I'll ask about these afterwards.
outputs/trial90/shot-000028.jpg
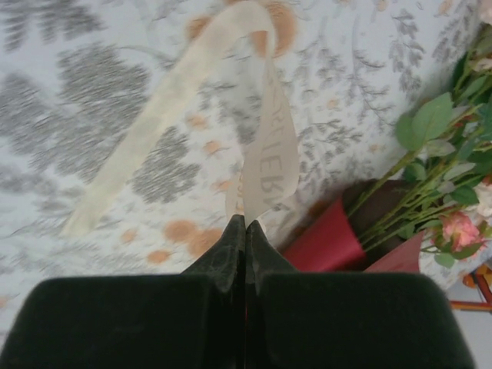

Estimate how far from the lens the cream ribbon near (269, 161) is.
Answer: About 12.7 cm
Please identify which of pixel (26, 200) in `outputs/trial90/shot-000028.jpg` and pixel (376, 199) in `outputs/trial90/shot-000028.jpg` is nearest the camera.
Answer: Pixel (26, 200) in `outputs/trial90/shot-000028.jpg`
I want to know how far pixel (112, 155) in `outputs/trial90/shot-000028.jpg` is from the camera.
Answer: About 23.6 cm
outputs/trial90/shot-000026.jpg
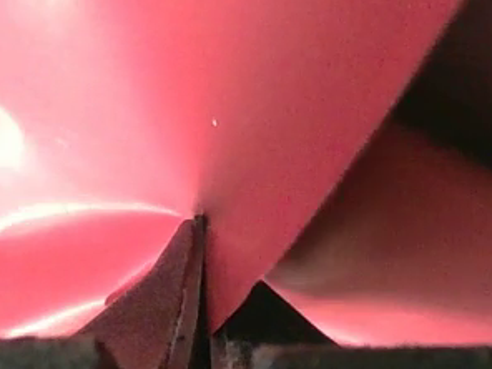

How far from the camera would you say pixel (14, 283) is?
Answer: About 19.2 cm
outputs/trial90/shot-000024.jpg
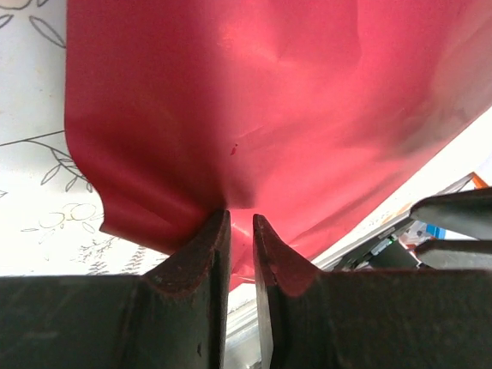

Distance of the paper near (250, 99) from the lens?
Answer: About 11.5 cm
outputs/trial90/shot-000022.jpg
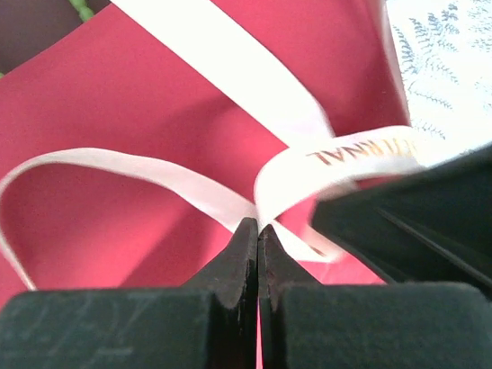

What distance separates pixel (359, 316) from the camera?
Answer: About 3.2 cm
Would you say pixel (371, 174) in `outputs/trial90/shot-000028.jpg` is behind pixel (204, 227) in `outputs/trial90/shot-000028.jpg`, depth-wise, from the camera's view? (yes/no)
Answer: Yes
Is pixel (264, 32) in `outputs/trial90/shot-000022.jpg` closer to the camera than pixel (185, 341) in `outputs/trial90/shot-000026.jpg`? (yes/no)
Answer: No
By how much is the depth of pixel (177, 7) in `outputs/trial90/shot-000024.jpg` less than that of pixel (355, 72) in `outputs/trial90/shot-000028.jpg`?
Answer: 19.9 cm
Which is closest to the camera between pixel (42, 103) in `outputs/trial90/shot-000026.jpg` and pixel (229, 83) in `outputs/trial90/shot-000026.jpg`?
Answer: Pixel (229, 83) in `outputs/trial90/shot-000026.jpg`
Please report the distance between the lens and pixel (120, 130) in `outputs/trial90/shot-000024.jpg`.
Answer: About 9.9 cm
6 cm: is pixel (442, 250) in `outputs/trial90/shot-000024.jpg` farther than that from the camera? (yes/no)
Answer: Yes
